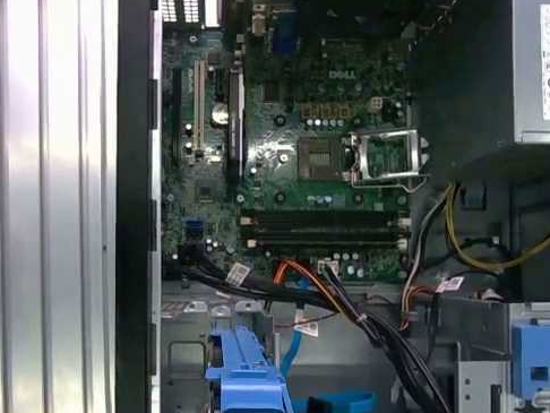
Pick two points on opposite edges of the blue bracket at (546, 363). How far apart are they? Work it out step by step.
Actual span ≈ 4.0 cm
Opposite edges: (546, 325), (546, 388)
Apparent span = 388 − 325 = 63 px
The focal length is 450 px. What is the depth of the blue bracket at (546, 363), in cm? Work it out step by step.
Depth = focal length × actual span ÷ apparent span = 450 × 4.0 ÷ 63 = 28.6 cm
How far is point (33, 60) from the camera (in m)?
0.450
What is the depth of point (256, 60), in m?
0.433
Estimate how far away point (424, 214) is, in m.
0.438
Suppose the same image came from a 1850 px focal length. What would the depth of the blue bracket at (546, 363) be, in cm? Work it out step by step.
Depth = focal length × actual span ÷ apparent span = 1850 × 4.0 ÷ 63 = 117.5 cm
